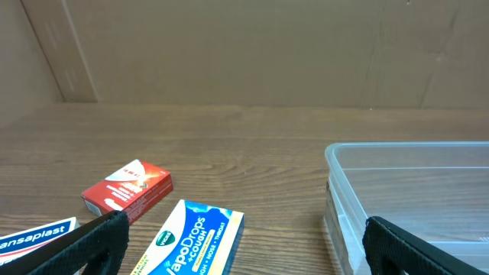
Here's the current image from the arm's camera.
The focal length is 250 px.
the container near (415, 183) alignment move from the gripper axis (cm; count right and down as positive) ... 22.4, 12.4
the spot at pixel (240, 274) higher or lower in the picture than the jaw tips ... lower
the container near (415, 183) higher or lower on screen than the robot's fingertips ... higher
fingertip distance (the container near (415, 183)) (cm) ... 32.1
